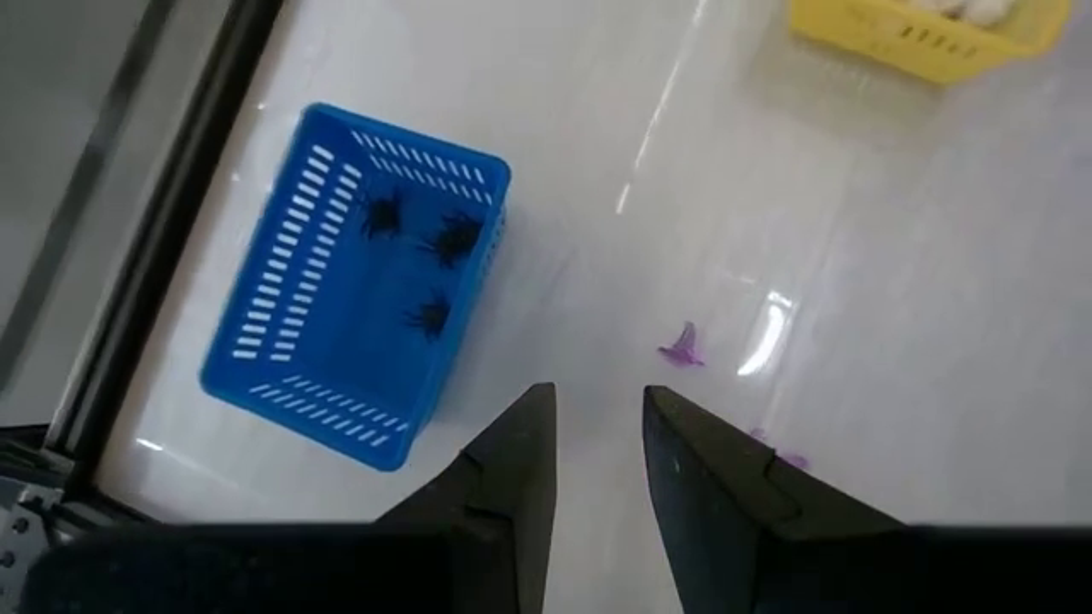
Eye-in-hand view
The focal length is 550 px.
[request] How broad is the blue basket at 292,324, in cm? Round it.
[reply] I'd estimate 11 centimetres.
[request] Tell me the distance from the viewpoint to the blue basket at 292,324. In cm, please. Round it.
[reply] Approximately 31 centimetres.
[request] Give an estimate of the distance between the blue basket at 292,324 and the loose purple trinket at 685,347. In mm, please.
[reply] They're about 215 millimetres apart.
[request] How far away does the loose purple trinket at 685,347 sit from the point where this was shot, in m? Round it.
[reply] It's roughly 0.29 metres from the lens.
